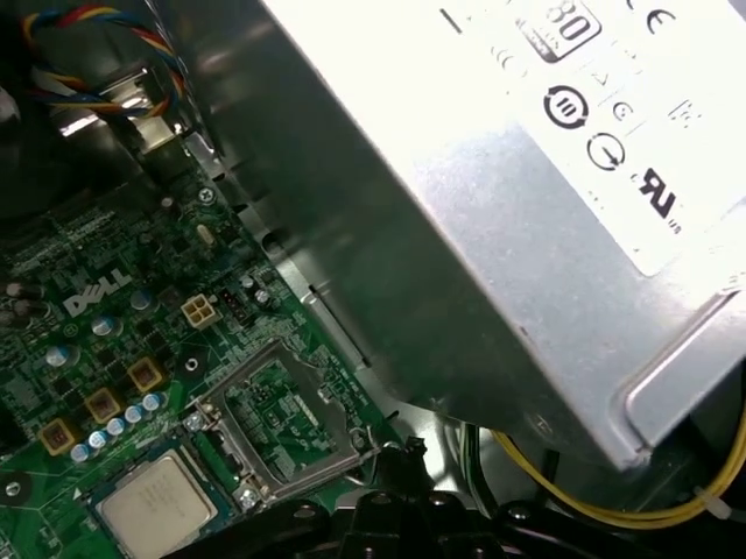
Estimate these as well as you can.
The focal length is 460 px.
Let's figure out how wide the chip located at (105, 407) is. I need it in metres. 0.011
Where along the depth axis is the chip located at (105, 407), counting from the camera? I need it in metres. 0.171
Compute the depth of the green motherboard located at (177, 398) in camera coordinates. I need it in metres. 0.181
